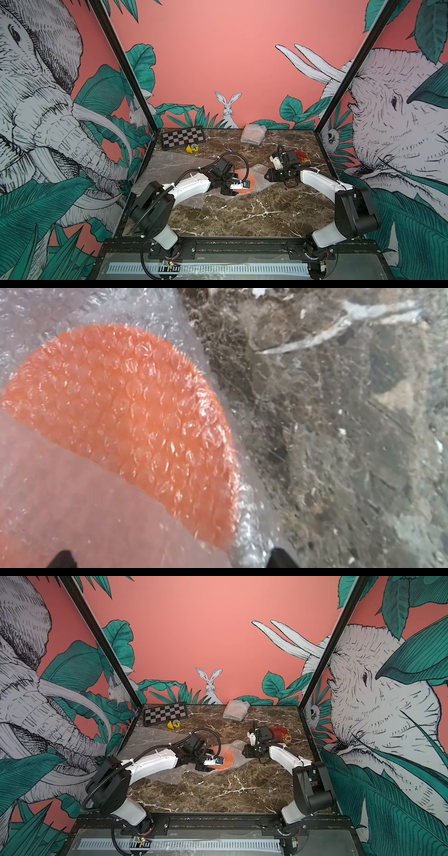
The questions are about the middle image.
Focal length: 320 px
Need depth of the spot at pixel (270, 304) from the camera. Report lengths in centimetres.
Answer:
about 16.8 cm
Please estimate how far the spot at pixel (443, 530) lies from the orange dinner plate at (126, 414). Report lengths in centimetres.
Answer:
about 14.4 cm
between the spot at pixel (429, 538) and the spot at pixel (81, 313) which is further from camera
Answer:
the spot at pixel (81, 313)
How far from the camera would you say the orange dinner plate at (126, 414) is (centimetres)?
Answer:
about 15.2 cm
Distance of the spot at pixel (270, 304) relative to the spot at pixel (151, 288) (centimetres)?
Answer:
about 7.0 cm
